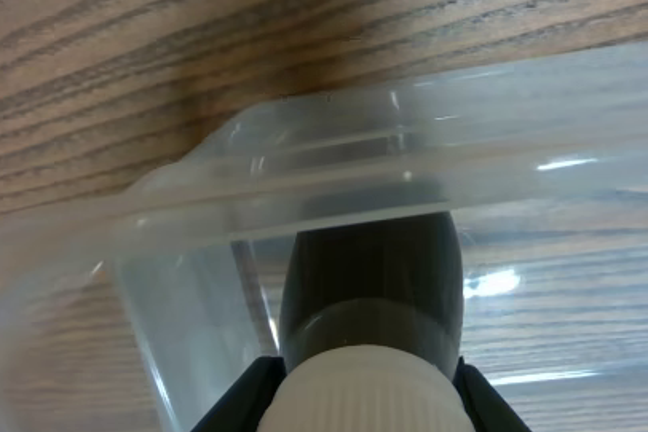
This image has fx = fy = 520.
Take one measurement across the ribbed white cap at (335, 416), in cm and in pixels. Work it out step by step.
True size ≈ 2.8 cm
Edge pixels: (264, 416), (466, 416)
Size in the image = 466 - 264 = 202 px
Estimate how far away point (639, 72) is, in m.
0.146
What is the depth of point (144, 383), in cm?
19.3
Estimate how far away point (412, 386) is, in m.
0.070
